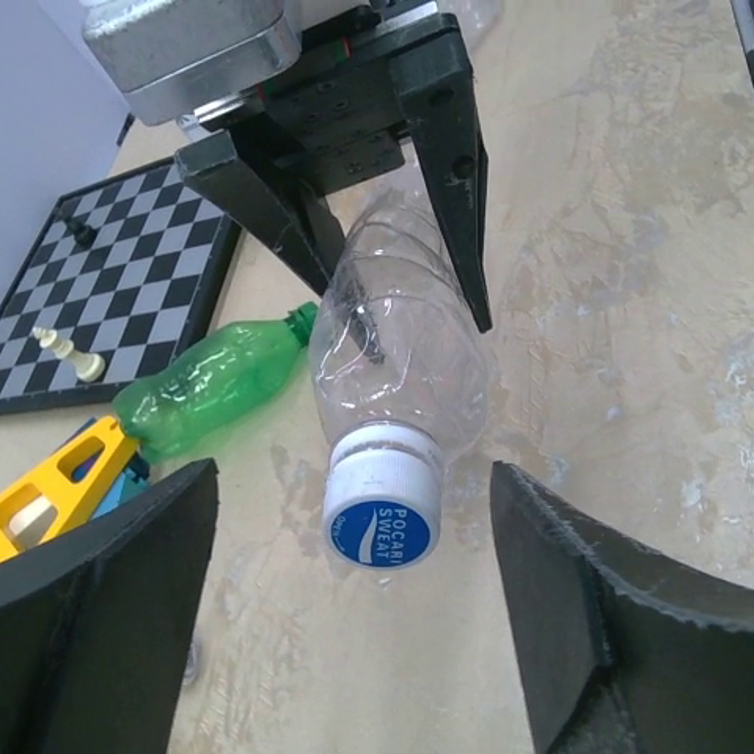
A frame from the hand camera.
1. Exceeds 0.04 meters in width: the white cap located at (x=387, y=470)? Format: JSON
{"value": false}
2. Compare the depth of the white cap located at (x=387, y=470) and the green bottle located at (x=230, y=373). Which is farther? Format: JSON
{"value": "green bottle"}
